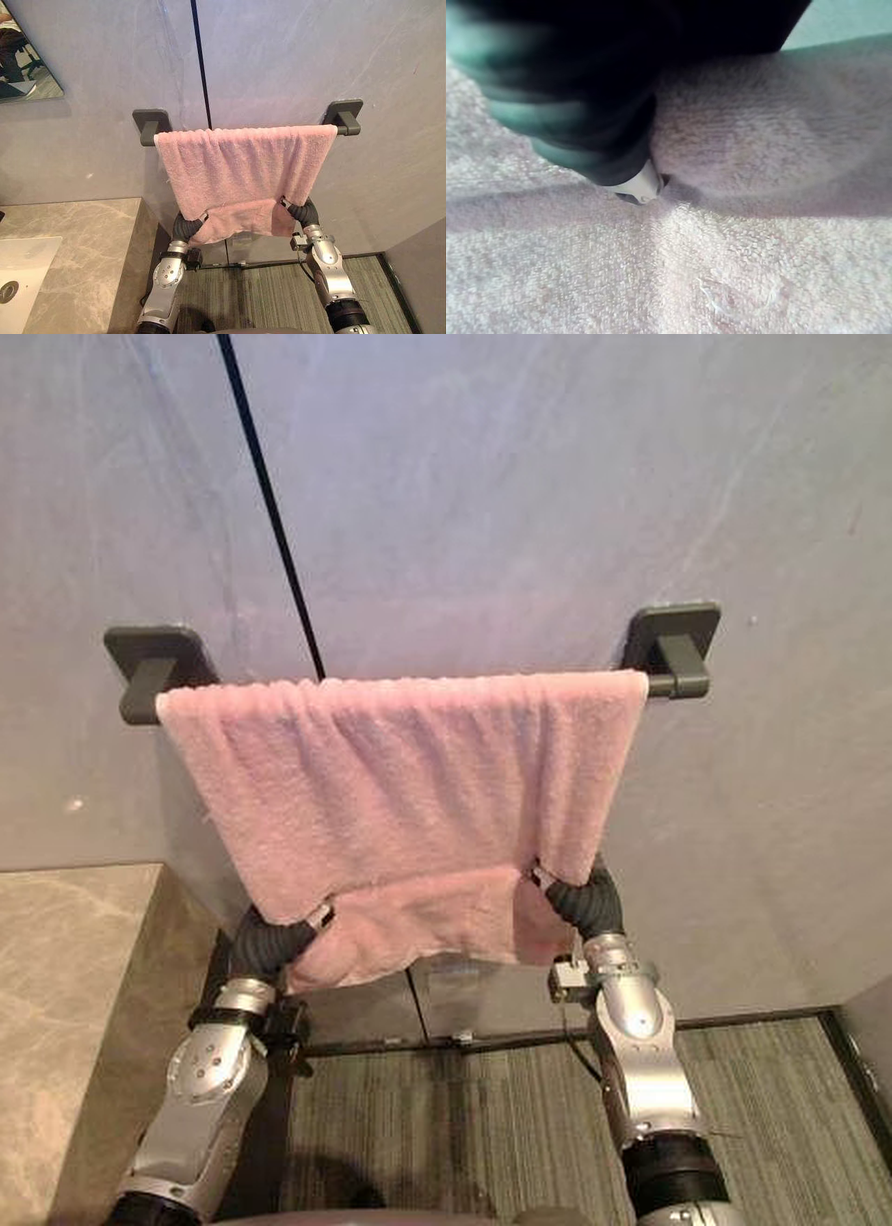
Q1. Give the 3D distance separating the point at (867, 304) and the towel at (738, 264). Reply in plain English.
A1. Somewhere around 0.069m.

Q2. Give the 3D distance separating the point at (517, 214) and the point at (752, 77). Reply in plain English.
A2. Somewhere around 0.130m.

Q3. Give the 3D distance separating the point at (746, 264) and the point at (848, 54). Reply in plain English.
A3. Somewhere around 0.099m.

